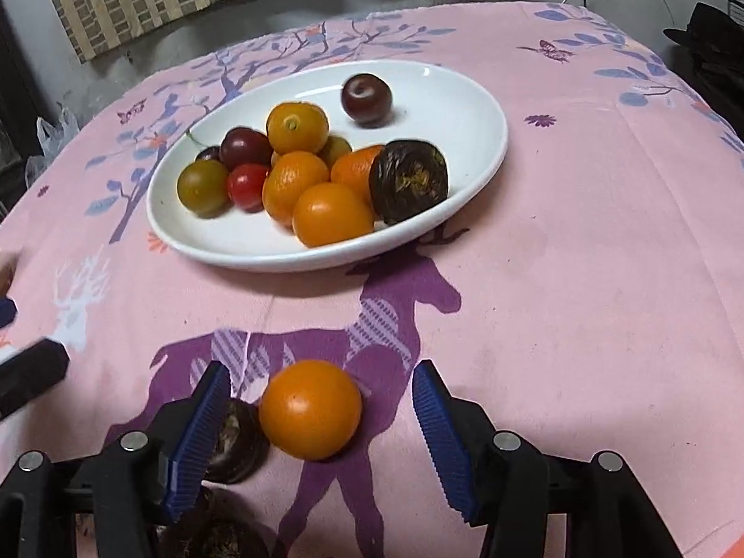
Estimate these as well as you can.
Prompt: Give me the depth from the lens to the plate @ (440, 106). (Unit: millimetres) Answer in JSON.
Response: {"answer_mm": 266}

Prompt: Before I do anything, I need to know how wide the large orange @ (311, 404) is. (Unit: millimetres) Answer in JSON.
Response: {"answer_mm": 36}

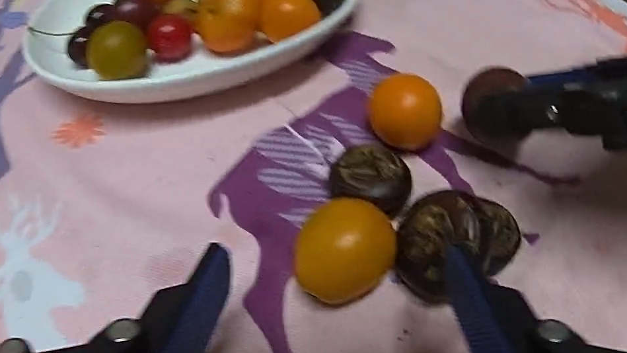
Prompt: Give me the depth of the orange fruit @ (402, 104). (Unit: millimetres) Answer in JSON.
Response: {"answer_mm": 190}

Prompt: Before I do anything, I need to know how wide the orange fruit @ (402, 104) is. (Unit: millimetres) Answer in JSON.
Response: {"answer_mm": 36}

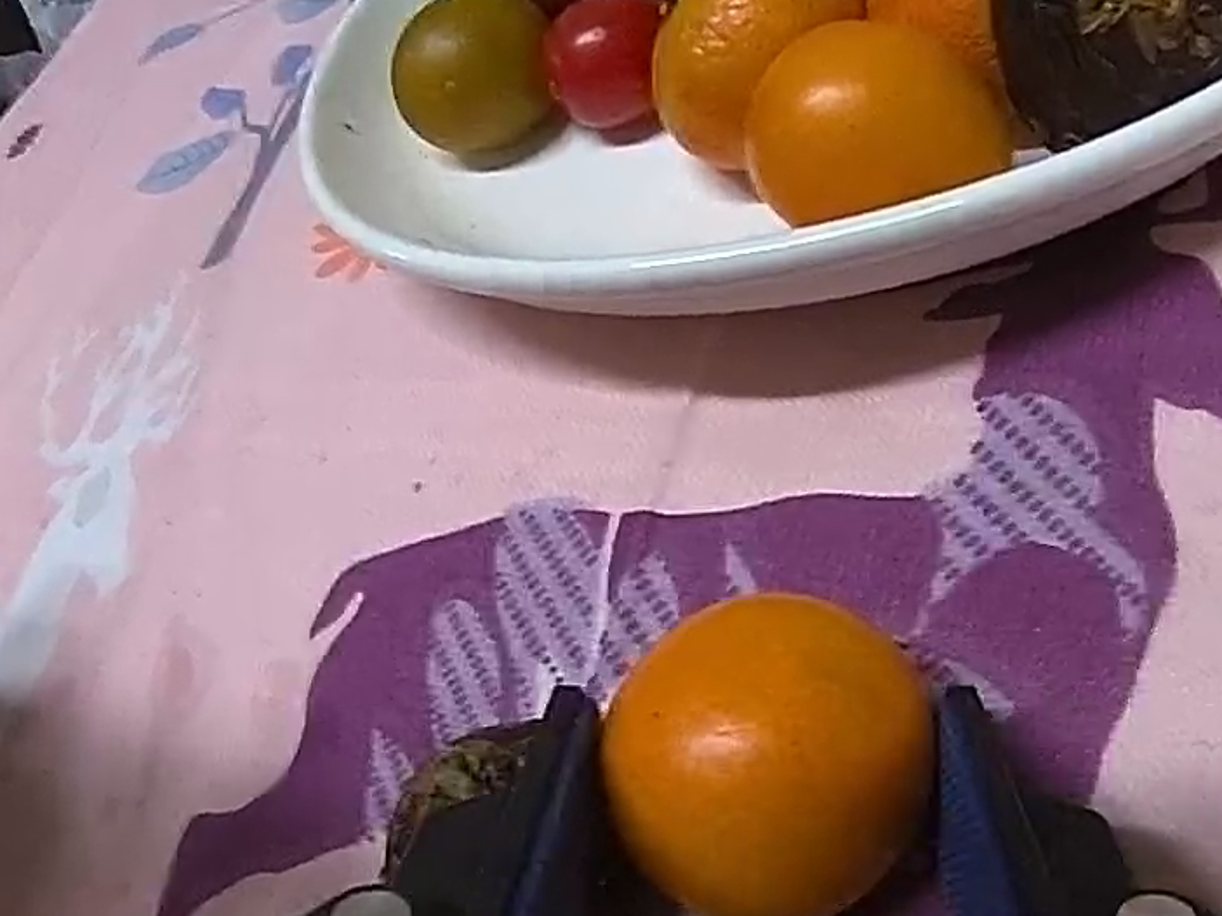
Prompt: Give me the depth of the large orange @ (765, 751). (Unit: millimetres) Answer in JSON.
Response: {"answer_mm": 105}

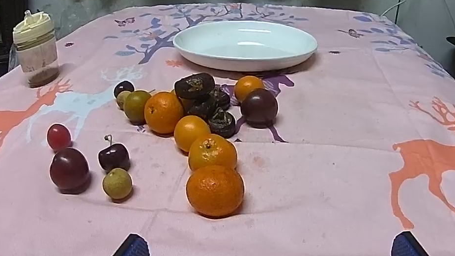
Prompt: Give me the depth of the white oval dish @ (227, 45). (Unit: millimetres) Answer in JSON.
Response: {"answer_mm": 557}

